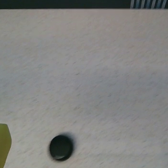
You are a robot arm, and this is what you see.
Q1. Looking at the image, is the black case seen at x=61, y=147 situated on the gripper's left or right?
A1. Left

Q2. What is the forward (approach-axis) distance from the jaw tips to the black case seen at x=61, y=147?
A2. 18.1 cm

